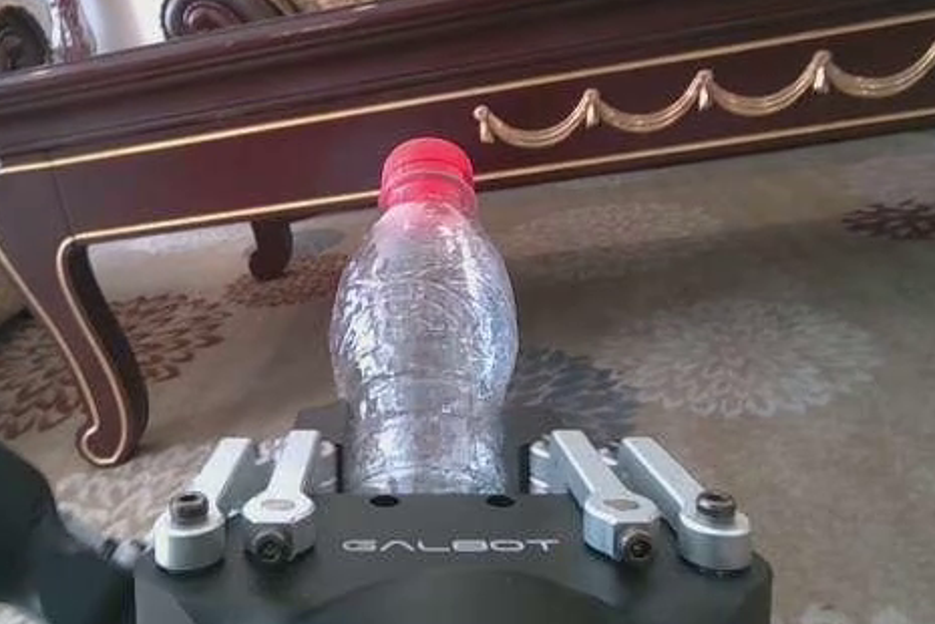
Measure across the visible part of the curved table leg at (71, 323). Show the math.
Real size ≈ 39.1 cm
Opposite edges: (7, 176), (130, 456)
Size in pixels = √((130 − 7)² + (456 − 176)²) = 306 px
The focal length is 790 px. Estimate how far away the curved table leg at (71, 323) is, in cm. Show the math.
Distance from the camera = focal length × real size / size in pixels = 790 × 39.1 / 306 = 100.9 cm
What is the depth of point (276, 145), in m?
0.86
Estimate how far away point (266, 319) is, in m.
1.45
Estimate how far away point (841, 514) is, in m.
0.70
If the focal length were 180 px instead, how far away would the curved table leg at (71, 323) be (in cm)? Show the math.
Distance from the camera = focal length × real size / size in pixels = 180 × 39.1 / 306 = 23.0 cm
